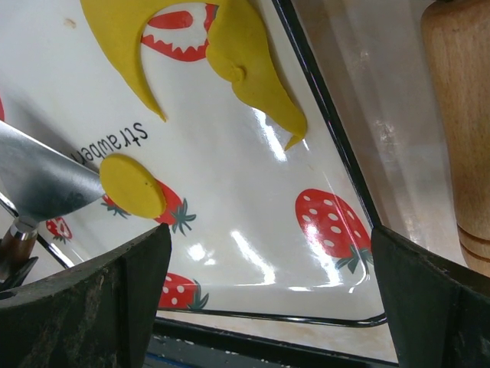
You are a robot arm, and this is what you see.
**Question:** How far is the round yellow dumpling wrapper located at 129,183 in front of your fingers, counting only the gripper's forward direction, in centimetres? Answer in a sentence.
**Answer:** The along-axis distance from the fingertips to the round yellow dumpling wrapper located at 129,183 works out to 7.2 centimetres.

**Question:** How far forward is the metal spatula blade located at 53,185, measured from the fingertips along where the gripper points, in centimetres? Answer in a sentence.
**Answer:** Projected onto the approach axis, the distance from the fingertips to the metal spatula blade located at 53,185 comes to 8.9 centimetres.

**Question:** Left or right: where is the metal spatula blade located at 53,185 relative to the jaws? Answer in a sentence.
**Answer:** To line up with the metal spatula blade located at 53,185, the gripper must shift left.

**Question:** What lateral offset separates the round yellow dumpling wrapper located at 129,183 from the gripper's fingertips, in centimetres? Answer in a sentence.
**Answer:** The side offset from the fingertips to the round yellow dumpling wrapper located at 129,183 works out to 10.2 centimetres to the left.

